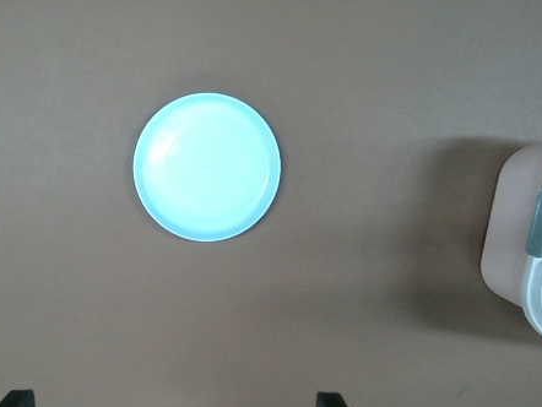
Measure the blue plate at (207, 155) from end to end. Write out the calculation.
Real span: about 18.4 cm
Endpoints: (207, 93), (207, 240)
Span in pixels = 240 - 93 = 147 px
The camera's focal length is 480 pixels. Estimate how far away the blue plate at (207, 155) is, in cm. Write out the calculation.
Distance = focal length * real span / span in pixels = 480 * 18.4 / 147 = 60.1 cm
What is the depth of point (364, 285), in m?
0.628
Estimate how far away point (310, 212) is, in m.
0.618
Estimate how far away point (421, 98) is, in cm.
59.6
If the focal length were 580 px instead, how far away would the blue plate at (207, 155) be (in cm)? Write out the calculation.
Distance = focal length * real span / span in pixels = 580 * 18.4 / 147 = 72.6 cm
